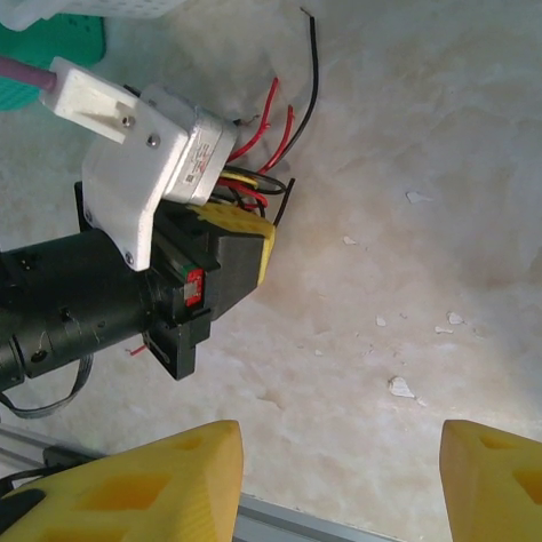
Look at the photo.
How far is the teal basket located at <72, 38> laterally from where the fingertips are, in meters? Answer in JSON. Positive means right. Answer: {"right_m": -0.226}
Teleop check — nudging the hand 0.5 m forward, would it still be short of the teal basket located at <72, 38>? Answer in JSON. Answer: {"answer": false}
